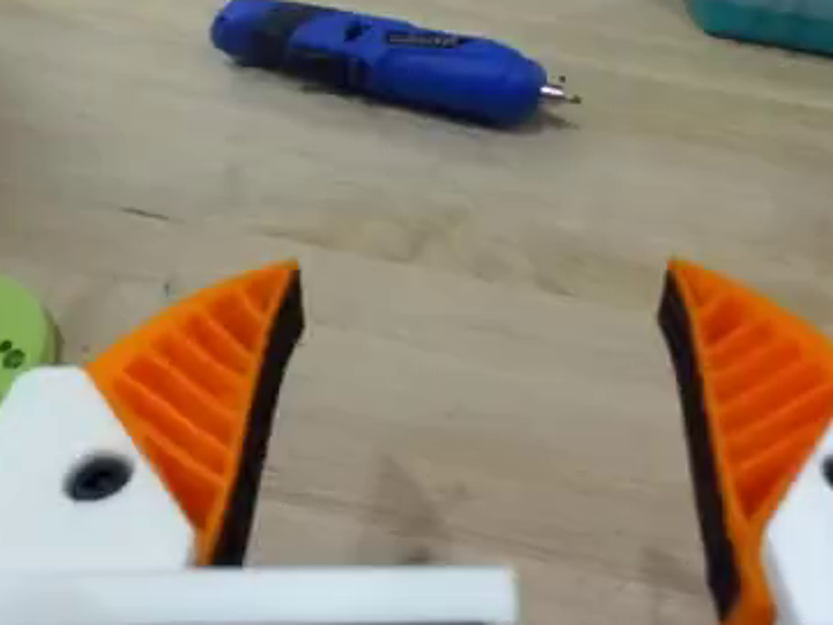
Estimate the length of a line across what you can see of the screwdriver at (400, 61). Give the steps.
Real size ≈ 18.4 cm
Opposite edges: (216, 18), (575, 103)
Size in pixels = √((575 − 216)² + (103 − 18)²) = 369 px
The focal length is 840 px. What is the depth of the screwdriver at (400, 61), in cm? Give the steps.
Depth = focal length × real size ÷ size in pixels = 840 × 18.4 ÷ 369 = 41.9 cm
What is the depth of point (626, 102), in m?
0.436
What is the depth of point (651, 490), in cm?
32.5
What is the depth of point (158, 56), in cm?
42.9
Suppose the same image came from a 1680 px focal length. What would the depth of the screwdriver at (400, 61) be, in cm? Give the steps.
Depth = focal length × real size ÷ size in pixels = 1680 × 18.4 ÷ 369 = 83.8 cm
